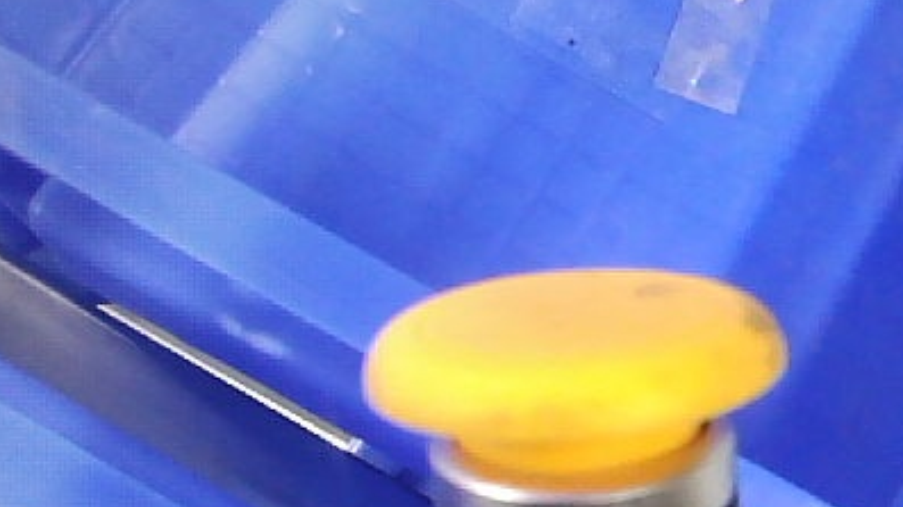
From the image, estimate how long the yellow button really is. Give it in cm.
3.4 cm.
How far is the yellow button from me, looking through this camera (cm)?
8.4 cm.
